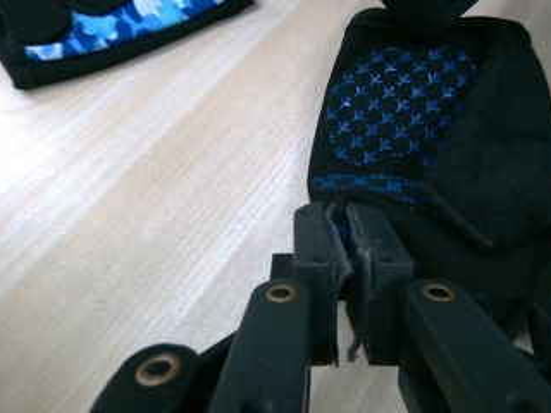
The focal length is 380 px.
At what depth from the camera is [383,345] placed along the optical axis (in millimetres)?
72

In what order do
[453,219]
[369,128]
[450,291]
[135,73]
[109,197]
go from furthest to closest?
[135,73]
[109,197]
[369,128]
[453,219]
[450,291]

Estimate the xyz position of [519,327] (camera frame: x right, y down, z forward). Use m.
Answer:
(0.055, 0.028, 0.080)

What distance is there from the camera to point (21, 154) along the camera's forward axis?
5.83 inches

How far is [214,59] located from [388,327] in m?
0.135

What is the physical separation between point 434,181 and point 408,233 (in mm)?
15

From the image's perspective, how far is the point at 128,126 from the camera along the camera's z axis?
150 millimetres

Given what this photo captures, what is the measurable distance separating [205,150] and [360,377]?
9.4 centimetres

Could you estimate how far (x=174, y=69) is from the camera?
16.2cm

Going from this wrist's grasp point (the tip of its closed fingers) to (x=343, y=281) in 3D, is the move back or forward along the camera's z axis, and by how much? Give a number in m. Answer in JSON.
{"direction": "back", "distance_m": 0.028}

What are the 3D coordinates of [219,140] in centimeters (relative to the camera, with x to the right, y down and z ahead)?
(-2.1, -2.5, 14.4)

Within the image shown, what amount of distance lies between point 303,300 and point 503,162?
66 millimetres

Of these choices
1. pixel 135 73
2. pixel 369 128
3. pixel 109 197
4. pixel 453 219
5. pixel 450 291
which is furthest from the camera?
pixel 135 73

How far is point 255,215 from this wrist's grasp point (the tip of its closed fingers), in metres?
0.031

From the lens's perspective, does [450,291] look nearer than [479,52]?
Yes

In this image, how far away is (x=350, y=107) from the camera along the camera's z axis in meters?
0.111

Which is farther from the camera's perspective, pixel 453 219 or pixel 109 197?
pixel 109 197

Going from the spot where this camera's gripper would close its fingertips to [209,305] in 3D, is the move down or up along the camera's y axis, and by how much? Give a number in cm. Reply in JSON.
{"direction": "down", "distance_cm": 2.3}

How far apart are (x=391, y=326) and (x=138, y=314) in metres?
0.080

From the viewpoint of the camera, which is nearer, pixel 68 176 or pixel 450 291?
pixel 450 291

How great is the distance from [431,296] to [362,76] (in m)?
0.073

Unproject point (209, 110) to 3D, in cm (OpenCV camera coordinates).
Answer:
(-2.6, -3.8, 15.1)

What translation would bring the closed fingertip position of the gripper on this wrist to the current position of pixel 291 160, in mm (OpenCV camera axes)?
(-13, -24, 26)

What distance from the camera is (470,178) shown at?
91 mm

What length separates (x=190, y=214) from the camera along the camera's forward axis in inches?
5.18

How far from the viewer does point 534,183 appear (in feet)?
0.290

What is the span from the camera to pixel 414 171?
0.104 meters
